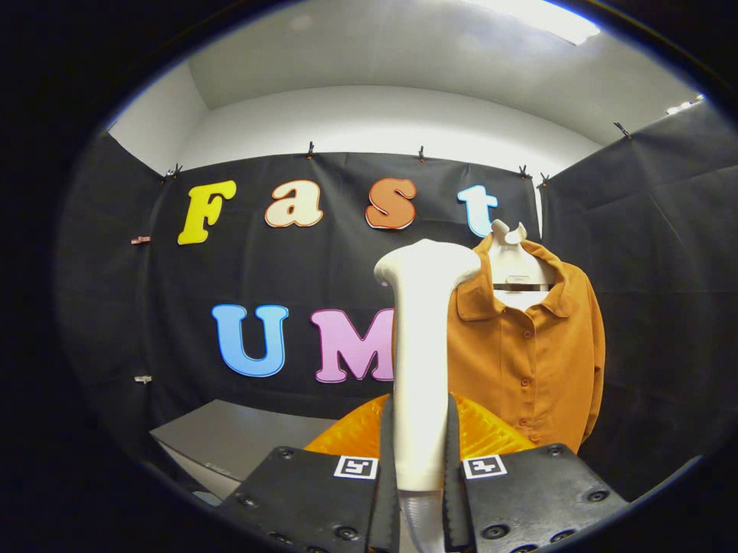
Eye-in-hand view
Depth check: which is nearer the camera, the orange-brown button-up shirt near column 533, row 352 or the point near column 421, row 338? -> The point near column 421, row 338
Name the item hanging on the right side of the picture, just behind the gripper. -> It is a collared button-up shirt on a hanger.
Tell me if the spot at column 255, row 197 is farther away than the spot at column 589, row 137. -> No
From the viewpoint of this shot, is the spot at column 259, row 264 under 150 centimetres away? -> Yes
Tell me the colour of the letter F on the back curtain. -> Yellow
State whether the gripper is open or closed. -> The gripper is closed around a white handle-like object.
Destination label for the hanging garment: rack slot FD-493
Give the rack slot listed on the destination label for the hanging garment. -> FD-493
